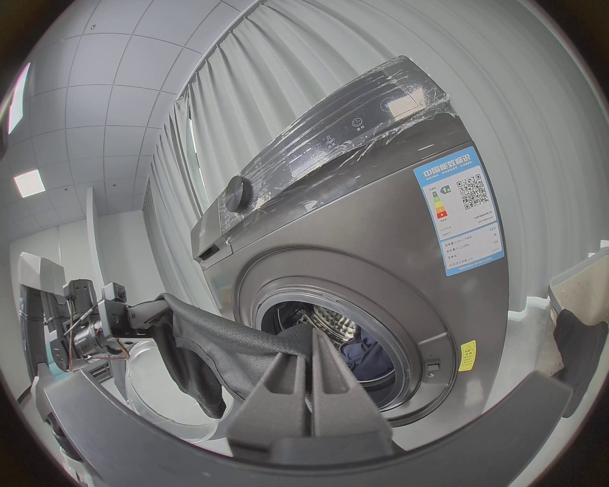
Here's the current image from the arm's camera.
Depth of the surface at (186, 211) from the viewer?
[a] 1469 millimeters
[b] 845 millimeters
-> a
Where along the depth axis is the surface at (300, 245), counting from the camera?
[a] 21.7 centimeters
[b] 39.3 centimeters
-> a
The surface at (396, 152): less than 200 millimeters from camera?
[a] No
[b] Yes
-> b
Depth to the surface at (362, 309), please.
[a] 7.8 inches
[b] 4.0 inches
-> a
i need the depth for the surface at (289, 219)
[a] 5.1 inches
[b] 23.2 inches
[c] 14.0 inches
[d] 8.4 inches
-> d
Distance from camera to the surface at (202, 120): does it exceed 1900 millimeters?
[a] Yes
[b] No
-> b
